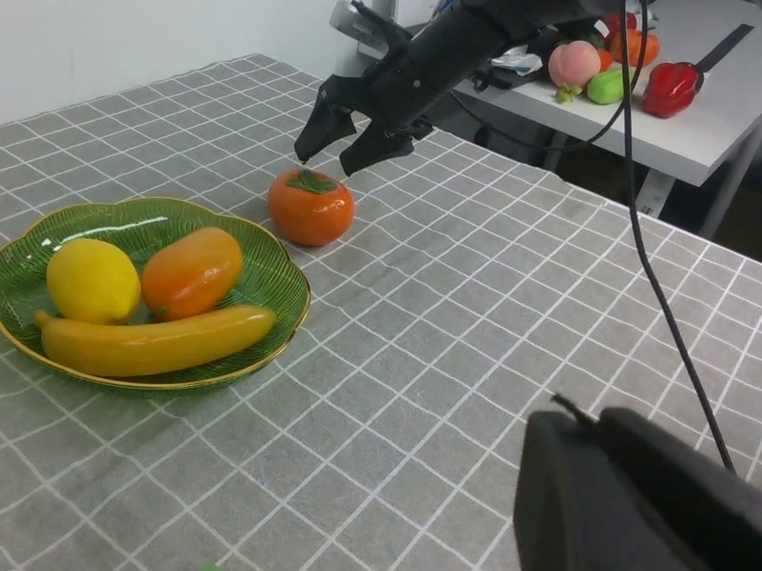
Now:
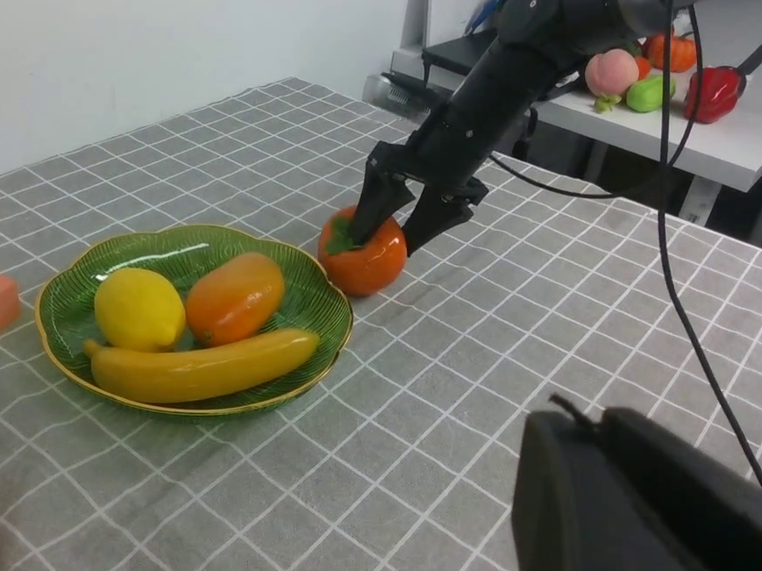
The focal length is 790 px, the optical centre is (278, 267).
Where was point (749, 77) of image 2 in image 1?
[706, 74]
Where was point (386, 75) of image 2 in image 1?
[352, 57]
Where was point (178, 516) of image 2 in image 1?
[126, 490]
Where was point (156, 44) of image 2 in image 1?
[120, 12]
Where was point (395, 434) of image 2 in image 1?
[348, 413]
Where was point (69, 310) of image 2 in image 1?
[21, 279]
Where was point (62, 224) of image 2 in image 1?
[16, 192]
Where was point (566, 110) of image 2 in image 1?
[528, 100]
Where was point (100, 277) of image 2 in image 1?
[54, 247]
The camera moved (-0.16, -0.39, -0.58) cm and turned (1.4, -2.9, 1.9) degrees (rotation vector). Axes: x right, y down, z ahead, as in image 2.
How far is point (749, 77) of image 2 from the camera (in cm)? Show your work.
Match in image 1: (706, 74)
Lens distortion: small
Without the rotation = (706, 74) rotated by (-1.4, 2.9, -1.9) degrees = (750, 74)
Disparity in y = 74 − 77 = -3 px, too small to triangulate
Depth by eye ≈ 141.3 cm
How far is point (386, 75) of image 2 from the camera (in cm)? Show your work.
Match in image 1: (352, 57)
Lens distortion: small
Without the rotation = (352, 57) rotated by (-1.4, 2.9, -1.9) degrees = (385, 73)
Disparity in y = 73 − 75 = -2 px, too small to triangulate
Depth by eye ≈ 140.8 cm
